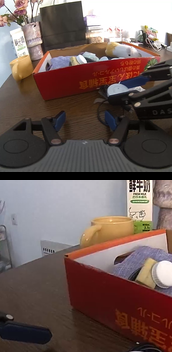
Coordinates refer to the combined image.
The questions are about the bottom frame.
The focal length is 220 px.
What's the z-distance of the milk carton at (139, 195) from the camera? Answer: Maybe 23.3 inches.
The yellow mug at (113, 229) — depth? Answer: Estimated at 17.8 inches.
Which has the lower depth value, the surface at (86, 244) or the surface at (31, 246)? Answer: It looks like the surface at (86, 244) is nearer.
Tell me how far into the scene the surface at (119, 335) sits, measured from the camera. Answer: About 8.9 inches from the camera.
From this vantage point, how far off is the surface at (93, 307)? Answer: The surface at (93, 307) sits about 9.8 inches away.
